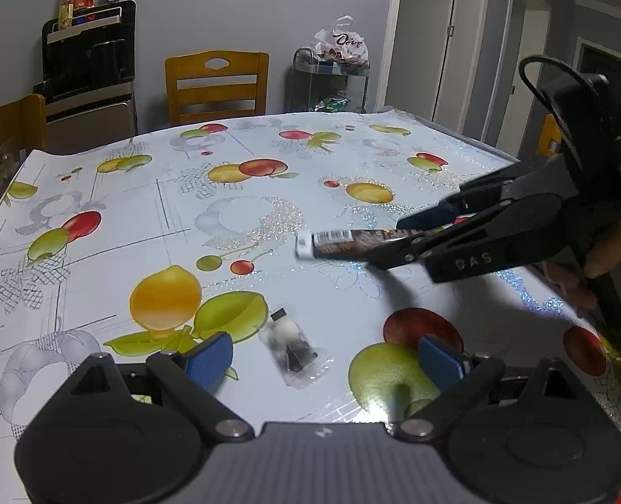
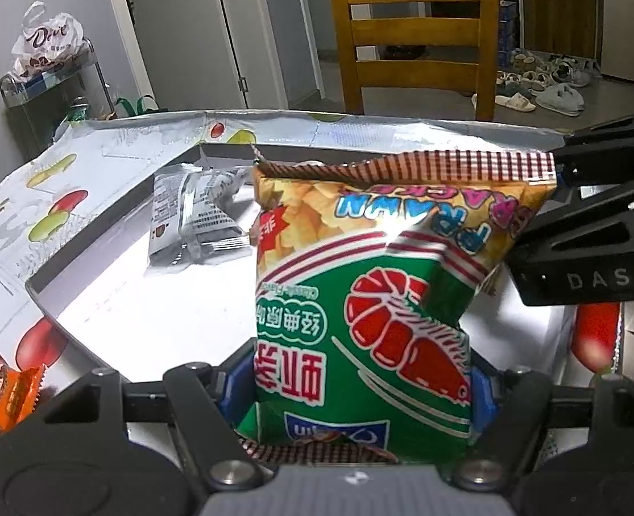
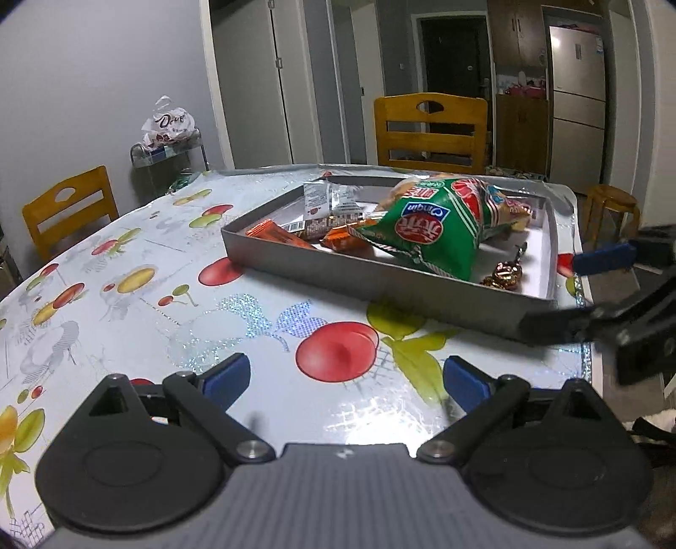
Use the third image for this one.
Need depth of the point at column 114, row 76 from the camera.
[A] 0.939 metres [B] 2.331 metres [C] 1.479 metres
A
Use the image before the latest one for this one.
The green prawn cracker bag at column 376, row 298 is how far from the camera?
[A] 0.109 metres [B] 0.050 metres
A
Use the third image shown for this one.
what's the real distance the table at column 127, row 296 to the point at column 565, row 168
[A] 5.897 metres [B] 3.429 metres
B
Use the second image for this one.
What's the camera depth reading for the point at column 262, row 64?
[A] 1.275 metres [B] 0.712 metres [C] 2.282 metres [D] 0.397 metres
C
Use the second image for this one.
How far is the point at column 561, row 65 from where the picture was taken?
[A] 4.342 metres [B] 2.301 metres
B
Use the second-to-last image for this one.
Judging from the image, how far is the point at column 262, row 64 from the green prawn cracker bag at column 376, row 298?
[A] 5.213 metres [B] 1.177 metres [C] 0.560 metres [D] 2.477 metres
D
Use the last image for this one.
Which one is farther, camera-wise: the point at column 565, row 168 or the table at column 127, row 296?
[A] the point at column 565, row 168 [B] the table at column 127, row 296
A
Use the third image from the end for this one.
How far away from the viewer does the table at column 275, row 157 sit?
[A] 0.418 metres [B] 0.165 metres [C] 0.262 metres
A
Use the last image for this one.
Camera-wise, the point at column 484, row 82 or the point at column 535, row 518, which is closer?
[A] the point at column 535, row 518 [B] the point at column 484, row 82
A
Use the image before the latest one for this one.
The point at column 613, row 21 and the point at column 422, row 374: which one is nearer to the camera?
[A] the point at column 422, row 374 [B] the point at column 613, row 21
A
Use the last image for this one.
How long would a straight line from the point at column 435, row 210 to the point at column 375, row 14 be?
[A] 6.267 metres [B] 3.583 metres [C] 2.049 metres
B
